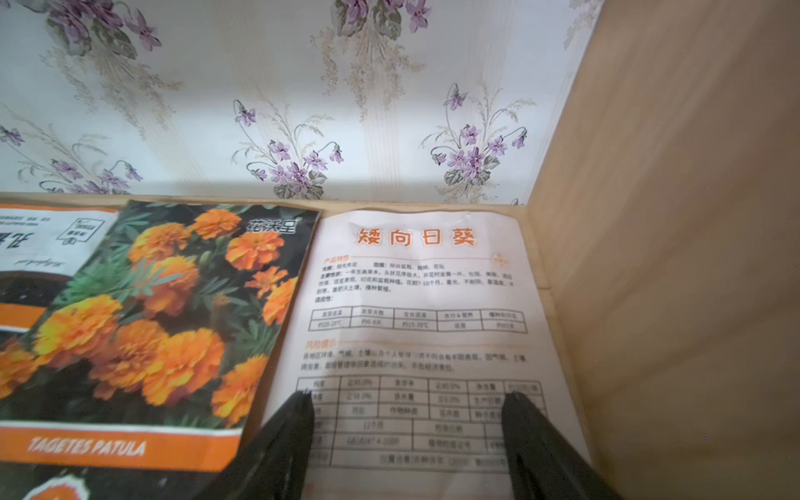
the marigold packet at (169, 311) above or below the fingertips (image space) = above
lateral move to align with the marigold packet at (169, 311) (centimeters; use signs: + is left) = 11
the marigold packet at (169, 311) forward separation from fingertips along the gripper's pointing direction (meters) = 0.04
